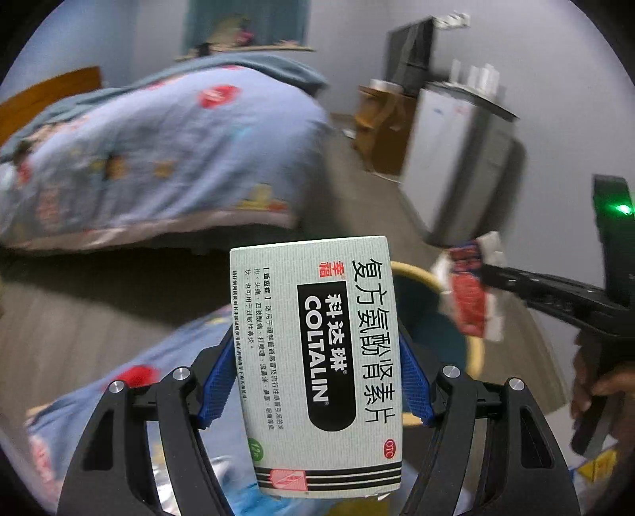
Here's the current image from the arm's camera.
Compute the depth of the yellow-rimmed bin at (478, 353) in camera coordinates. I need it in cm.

Roughly 28 cm from the viewpoint.

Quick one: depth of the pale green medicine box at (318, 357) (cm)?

Roughly 9 cm from the viewpoint.

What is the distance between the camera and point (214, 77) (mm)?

Looks like 386 mm.

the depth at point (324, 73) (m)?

The depth is 2.20 m.

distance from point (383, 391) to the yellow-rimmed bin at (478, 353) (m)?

Straight line: 0.29 m.

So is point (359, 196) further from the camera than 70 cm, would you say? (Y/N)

Y.

